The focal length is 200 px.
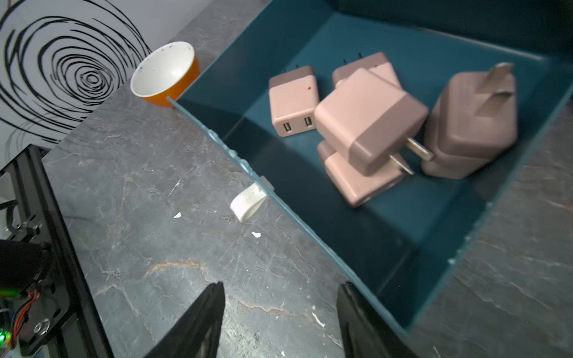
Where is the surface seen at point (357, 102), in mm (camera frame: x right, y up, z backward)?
(43, 39, -112)

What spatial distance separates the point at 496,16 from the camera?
13.4cm

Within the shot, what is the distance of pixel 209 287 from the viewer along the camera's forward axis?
8.6 centimetres

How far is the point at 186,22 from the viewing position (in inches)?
21.40

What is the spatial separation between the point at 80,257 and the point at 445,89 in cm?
43.8

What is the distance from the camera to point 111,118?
405mm

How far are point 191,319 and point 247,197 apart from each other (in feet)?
0.229

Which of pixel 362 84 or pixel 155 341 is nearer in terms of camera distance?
pixel 362 84

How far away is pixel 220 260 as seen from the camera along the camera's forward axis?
0.228 meters

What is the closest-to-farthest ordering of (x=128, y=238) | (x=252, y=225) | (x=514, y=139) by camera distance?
1. (x=514, y=139)
2. (x=252, y=225)
3. (x=128, y=238)

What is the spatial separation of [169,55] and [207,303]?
0.413m

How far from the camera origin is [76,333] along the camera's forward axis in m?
0.235

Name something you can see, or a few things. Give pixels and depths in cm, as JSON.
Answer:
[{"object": "white-lined orange bowl", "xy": [164, 72], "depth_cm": 36.3}]

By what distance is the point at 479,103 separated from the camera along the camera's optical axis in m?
0.099

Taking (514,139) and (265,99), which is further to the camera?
(265,99)

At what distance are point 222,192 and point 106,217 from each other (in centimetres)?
19.1

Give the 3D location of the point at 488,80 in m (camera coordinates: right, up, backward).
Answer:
(0.104, 0.045, -0.100)

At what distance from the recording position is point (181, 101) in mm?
156
